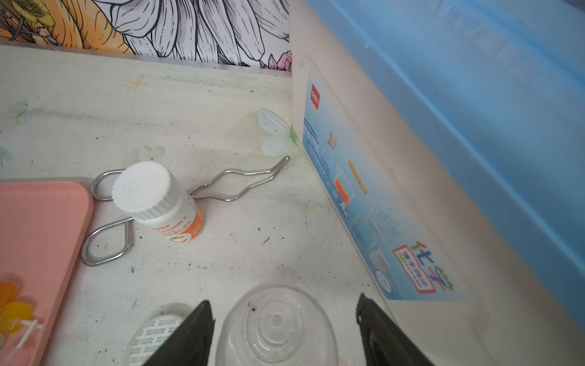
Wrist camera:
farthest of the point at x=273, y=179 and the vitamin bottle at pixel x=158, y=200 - The point at x=273, y=179
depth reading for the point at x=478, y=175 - 6 cm
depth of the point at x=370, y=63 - 9 cm
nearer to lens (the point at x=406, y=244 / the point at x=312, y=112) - The point at x=406, y=244
